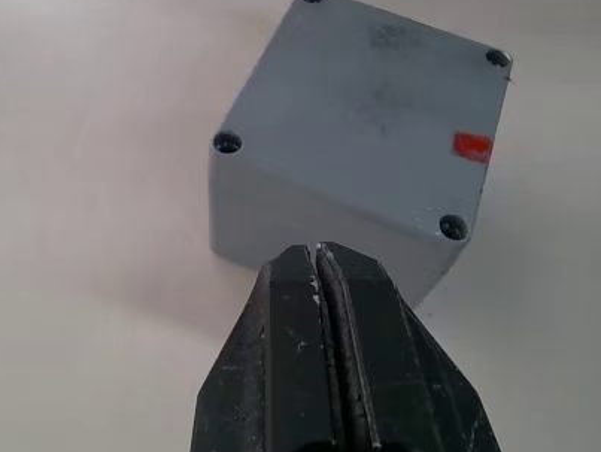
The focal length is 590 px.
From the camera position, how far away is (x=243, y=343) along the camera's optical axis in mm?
71

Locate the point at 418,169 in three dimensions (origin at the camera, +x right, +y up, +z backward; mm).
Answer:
(29, 14, -146)

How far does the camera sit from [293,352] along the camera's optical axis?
6.6 cm

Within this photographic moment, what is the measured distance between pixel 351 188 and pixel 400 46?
0.176ft

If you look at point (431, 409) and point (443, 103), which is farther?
point (443, 103)

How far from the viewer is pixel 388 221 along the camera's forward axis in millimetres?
138

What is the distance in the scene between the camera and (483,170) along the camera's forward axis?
0.149 m

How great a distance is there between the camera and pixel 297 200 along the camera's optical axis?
0.143 meters

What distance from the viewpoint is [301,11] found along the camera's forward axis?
171 millimetres

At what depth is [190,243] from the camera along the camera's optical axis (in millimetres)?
180

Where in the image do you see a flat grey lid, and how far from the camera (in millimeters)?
(376,106), 155 millimeters

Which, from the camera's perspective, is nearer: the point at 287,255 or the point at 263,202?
the point at 287,255

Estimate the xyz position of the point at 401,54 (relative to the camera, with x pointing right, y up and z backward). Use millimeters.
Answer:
(29, 49, -167)

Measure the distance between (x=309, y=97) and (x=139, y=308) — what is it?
7.7 cm

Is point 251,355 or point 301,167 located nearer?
point 251,355

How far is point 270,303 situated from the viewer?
0.237ft

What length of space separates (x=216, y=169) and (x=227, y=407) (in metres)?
0.088

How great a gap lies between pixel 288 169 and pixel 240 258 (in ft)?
0.147
